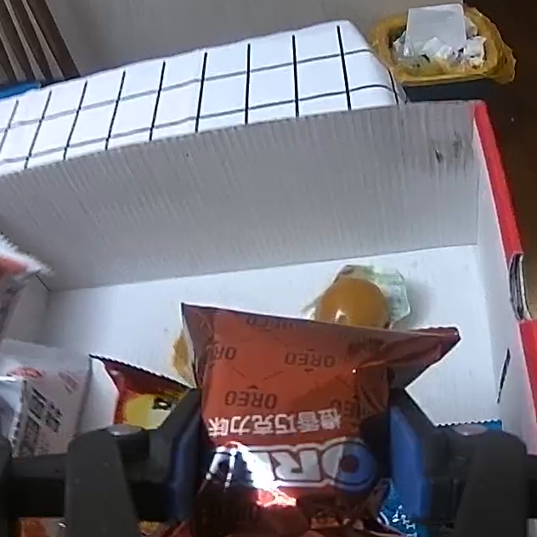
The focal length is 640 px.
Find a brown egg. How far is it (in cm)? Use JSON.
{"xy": [352, 299], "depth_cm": 31.3}
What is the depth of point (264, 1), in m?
1.194
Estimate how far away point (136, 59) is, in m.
1.266
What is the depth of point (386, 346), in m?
0.133
